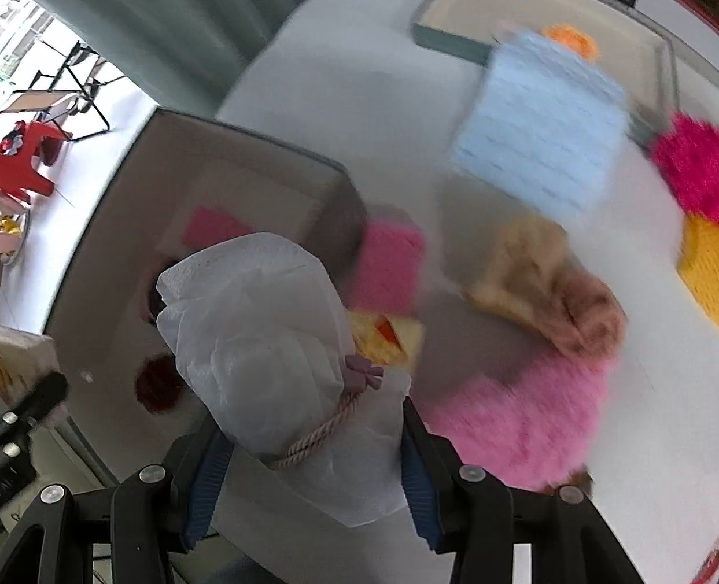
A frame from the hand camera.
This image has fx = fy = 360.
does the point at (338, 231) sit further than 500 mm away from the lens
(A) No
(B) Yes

A

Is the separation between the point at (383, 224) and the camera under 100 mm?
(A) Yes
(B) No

B

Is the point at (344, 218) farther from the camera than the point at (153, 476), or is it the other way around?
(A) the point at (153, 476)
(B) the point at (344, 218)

B

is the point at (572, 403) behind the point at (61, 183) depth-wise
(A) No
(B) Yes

A

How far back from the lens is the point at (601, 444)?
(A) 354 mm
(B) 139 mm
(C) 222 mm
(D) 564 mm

C

